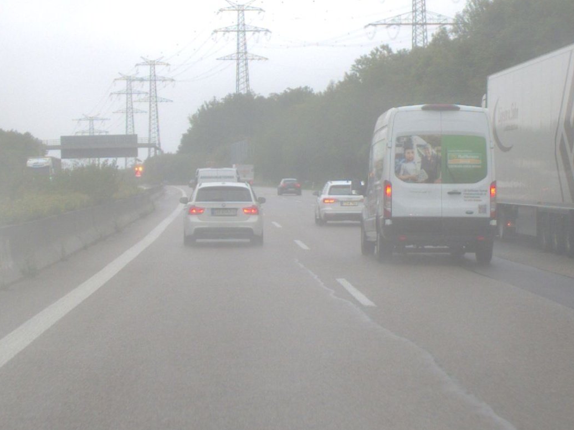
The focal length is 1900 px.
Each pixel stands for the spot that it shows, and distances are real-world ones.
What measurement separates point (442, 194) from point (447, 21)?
2.99 m

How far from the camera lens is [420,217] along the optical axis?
31407 millimetres

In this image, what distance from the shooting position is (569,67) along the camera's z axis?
32132 mm

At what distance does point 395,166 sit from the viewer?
31848mm

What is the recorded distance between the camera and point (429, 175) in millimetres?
31370

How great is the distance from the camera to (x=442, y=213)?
102ft

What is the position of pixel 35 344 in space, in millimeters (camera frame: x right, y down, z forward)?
(-2284, 1171, 17227)

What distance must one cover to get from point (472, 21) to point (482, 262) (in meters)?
4.03

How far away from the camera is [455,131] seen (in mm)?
31377

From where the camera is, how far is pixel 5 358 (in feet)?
52.2

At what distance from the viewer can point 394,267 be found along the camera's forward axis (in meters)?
31.5

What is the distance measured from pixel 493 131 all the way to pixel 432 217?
173cm

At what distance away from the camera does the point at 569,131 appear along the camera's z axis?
32016mm

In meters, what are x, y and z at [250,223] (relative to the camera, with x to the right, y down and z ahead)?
(-0.76, 0.18, 39.74)

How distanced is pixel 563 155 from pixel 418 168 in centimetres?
266

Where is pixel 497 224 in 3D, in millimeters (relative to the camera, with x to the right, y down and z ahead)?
(3483, 156, 31523)

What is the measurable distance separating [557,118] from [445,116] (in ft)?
6.76
